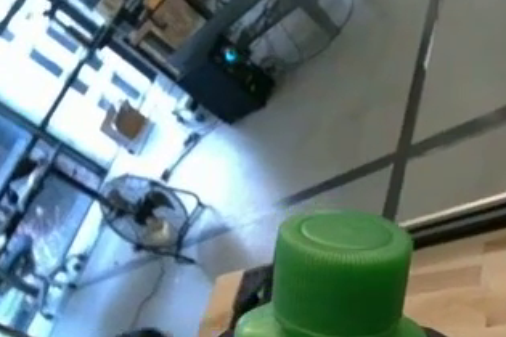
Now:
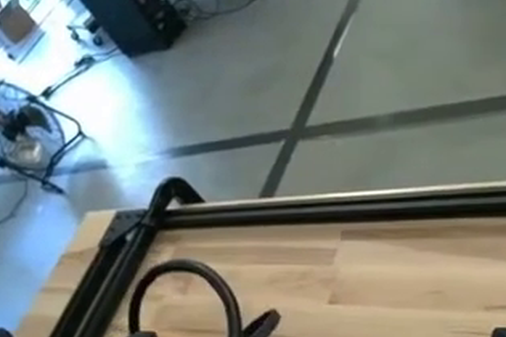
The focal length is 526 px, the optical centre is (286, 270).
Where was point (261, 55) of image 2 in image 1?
[351, 88]
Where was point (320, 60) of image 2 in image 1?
[412, 75]
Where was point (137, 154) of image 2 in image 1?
[253, 212]
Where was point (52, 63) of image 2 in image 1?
[165, 148]
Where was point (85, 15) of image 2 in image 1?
[185, 98]
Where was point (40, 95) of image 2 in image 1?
[160, 179]
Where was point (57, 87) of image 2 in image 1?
[172, 168]
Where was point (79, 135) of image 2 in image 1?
[199, 206]
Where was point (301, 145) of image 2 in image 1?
[410, 164]
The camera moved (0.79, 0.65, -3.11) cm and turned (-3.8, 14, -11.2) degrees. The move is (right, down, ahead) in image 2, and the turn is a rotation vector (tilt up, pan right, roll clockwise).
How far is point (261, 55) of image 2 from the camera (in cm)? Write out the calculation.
Match in image 1: (351, 88)
Lens distortion: small
With the camera's turn undone = (351, 88) rotated by (3.8, -14, 11.2) degrees = (261, 54)
Shift in y = 54 - 55 = -1 px, too small to triangulate
Estimated depth ≈ 287.5 cm
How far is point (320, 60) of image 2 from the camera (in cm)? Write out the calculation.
Match in image 1: (412, 75)
Lens distortion: small
With the camera's turn undone = (412, 75) rotated by (3.8, -14, 11.2) degrees = (322, 58)
Shift in x = 322 - 320 = 2 px, too small to triangulate
Estimated depth ≈ 254.7 cm
